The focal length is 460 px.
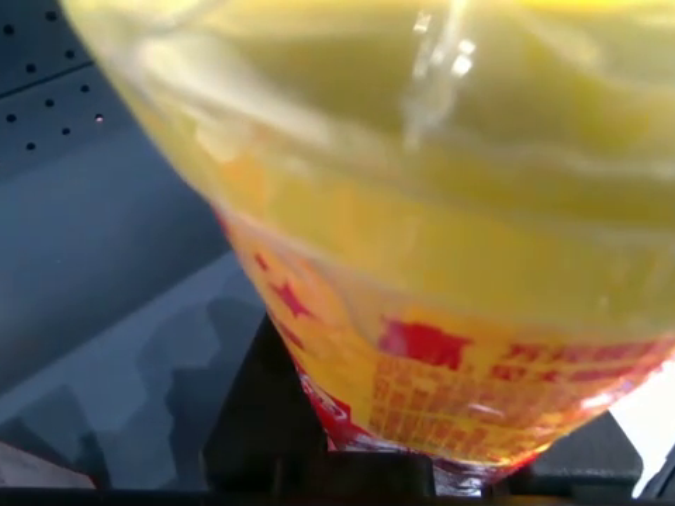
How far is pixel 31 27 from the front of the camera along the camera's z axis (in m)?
0.28

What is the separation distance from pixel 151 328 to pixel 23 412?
0.07m

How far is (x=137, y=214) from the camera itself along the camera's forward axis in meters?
0.31

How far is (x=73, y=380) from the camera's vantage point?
9.59 inches

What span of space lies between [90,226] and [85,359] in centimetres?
9.2

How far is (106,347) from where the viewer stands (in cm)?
25.5

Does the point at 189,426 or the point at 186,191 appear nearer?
the point at 189,426

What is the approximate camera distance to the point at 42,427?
0.751 ft

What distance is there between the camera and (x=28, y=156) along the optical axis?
12.65 inches

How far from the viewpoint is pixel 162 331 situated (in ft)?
0.86

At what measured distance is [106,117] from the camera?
0.34 meters

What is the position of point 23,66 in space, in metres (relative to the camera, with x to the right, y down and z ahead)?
(-0.196, -0.116, 0.293)

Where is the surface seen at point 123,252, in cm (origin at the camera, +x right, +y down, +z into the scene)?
(-13.3, 0.0, 29.1)

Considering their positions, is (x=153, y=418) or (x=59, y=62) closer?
(x=153, y=418)

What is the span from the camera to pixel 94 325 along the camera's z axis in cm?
26.2

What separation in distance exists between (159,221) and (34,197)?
0.283 ft

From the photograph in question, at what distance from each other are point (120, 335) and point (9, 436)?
0.220ft

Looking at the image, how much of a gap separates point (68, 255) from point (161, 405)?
0.12 metres

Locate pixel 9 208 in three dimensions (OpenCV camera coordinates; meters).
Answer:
(-0.213, -0.029, 0.304)

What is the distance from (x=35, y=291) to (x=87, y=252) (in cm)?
3.6
